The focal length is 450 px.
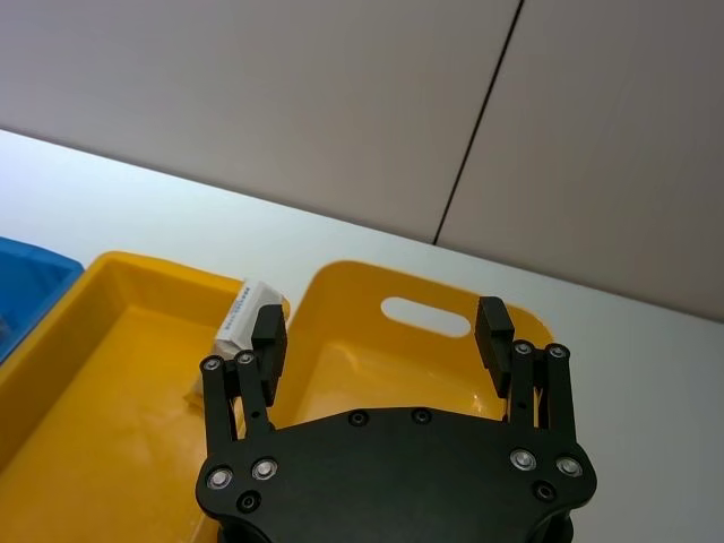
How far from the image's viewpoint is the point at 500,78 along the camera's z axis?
0.398m

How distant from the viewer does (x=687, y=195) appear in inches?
17.16

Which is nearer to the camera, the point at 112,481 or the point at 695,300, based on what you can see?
the point at 112,481

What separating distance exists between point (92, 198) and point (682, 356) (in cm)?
72.2

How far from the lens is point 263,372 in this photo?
0.498ft

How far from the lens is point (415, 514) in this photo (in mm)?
95

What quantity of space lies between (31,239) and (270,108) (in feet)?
0.966

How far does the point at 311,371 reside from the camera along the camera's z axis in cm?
41.2

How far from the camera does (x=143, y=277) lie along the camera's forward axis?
39.6cm

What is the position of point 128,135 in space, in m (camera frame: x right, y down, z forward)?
(-0.295, -0.170, 0.552)

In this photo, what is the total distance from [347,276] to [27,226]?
0.376 m

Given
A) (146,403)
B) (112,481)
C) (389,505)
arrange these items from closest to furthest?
1. (389,505)
2. (112,481)
3. (146,403)

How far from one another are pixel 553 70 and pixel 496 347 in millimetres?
323

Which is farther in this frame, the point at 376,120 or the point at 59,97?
the point at 59,97

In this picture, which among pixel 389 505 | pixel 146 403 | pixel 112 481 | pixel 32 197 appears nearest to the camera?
pixel 389 505

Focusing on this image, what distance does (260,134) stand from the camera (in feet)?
1.662

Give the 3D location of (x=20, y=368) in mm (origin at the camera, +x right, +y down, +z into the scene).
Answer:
(-249, 71, 319)

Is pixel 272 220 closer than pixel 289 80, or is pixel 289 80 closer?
pixel 289 80

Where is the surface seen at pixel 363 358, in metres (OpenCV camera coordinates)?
(0.000, 0.085, 0.432)

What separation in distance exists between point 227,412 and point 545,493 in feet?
0.308

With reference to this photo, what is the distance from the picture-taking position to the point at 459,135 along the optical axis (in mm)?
449

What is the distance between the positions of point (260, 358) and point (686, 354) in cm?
55.6

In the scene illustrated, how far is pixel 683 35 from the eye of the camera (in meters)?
0.343
